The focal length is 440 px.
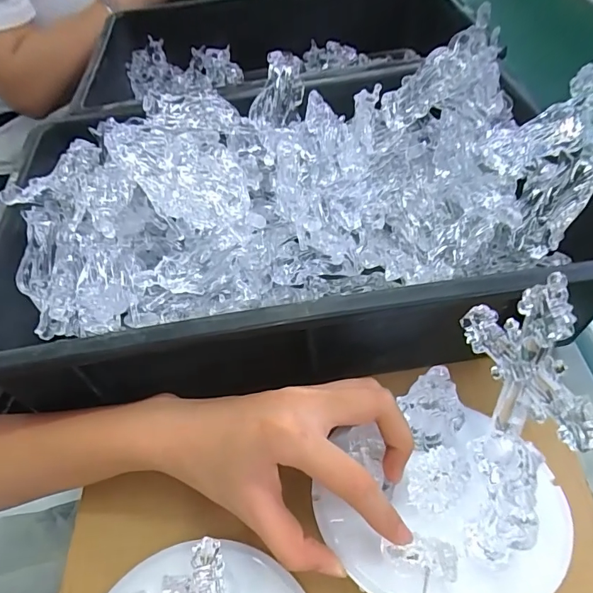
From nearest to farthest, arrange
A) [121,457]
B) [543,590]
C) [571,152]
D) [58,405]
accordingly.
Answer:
[543,590] → [121,457] → [58,405] → [571,152]

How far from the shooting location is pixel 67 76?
59.3cm

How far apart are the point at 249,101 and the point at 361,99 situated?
0.097 m

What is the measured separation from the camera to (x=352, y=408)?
7.95 inches

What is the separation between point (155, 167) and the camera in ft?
1.094

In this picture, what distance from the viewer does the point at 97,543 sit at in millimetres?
244

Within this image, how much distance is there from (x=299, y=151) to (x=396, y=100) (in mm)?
92

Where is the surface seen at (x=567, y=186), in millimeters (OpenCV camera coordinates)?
(171, -67, 290)

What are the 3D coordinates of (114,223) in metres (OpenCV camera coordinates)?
(-0.130, -0.049, 0.318)

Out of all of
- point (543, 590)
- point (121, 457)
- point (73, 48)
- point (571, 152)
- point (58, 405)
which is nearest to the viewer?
point (543, 590)

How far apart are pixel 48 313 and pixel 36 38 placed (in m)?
0.460

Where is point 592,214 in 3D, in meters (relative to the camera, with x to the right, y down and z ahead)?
(0.182, -0.048, 0.281)

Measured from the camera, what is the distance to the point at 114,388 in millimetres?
249

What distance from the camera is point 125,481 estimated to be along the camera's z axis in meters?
0.262

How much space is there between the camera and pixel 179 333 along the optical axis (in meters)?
0.229

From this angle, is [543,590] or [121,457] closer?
[543,590]

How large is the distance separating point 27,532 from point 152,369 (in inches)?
24.71

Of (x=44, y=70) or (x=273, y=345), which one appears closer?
(x=273, y=345)

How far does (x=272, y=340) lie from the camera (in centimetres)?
23.9

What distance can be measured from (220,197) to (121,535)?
229 mm

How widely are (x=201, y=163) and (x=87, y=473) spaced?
219 millimetres

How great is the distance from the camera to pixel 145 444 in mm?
221

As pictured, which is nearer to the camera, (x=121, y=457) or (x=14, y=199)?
(x=121, y=457)
